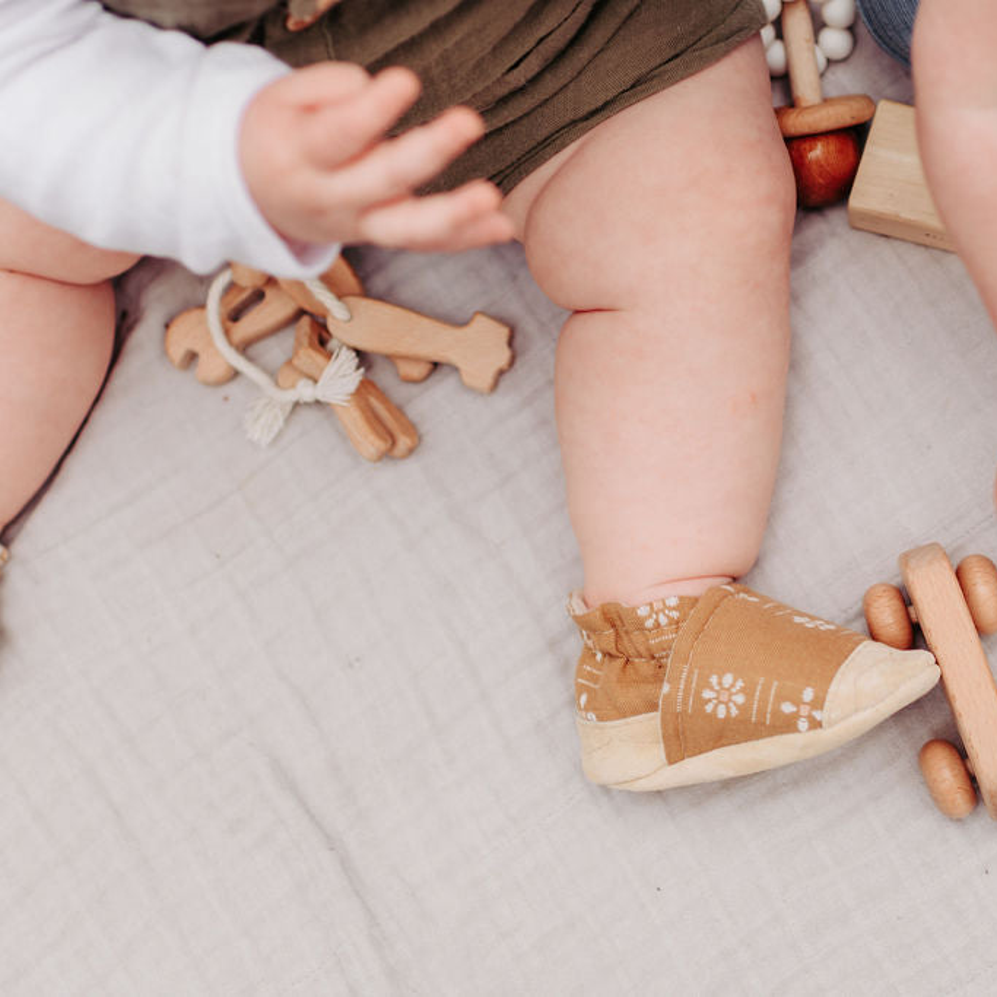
- Tell me how far into the scene the baby shoe located at (724, 686) sits, measured from the camera. Tell me briefly.
- Close to 57 cm.
- What's the distance to pixel (880, 799) from the camera position? Tell me briefly.
- Maybe 60 cm.
- How far into the scene is pixel (228, 680), counting from the camera? Answer in a sentence.
- It's about 65 cm away.
- depth from camera for pixel (864, 682)
Tell me briefly.
- Around 56 cm.
- What is the distance between the camera and pixel (394, 737)? Tell me briefly.
- Approximately 64 cm.
- Based on this photo, what's the distance between the baby shoe located at (724, 686) and pixel (880, 799)? Tell me briefly.
- Looks like 8 cm.
